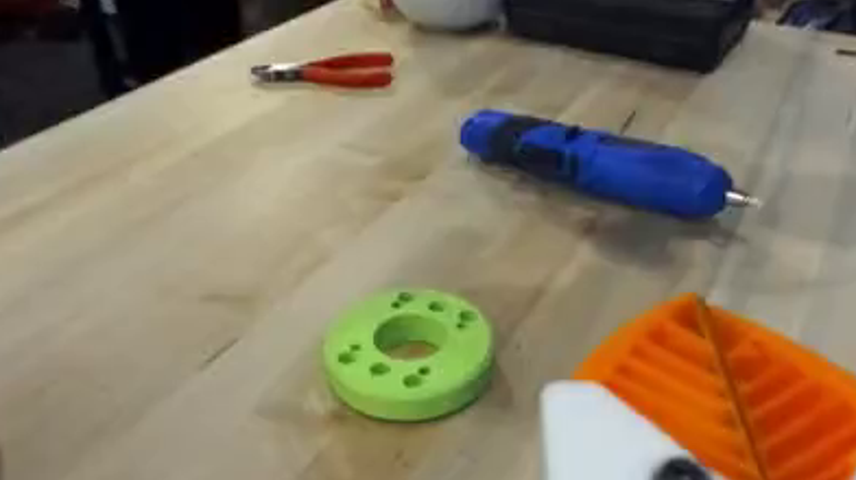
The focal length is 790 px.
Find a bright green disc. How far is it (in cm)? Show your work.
Position in the image: (409, 345)
Edge pixels: (324, 355), (492, 355)
Span in pixels = 492 − 324 = 168 px
Actual span ≈ 8.5 cm
Depth = focal length × actual span ÷ span in pixels = 790 × 8.5 ÷ 168 = 40.0 cm
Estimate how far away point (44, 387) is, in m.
0.408
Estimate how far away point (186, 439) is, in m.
0.381
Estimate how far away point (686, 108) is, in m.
0.716
